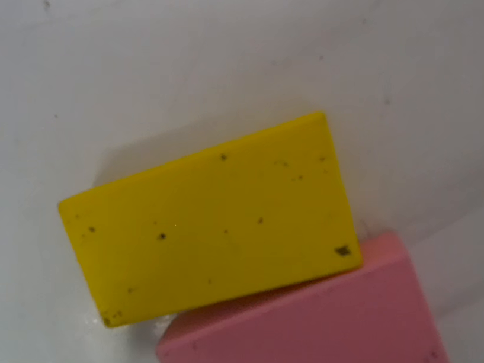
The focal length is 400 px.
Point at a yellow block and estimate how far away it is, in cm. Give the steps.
Position in the image: (226, 224)
Edges: (80, 264), (343, 188)
Apparent size = sqrt((343 - 80)**2 + (264 - 188)**2) = 274 px
Actual size ~ 6.0 cm
Depth = focal length * actual size / apparent size = 400 * 6.0 / 274 = 8.8 cm
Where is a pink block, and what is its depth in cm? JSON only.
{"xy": [270, 360], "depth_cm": 9.0}
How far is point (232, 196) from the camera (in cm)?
8.1
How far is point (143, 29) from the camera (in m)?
0.088
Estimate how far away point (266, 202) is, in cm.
8.1
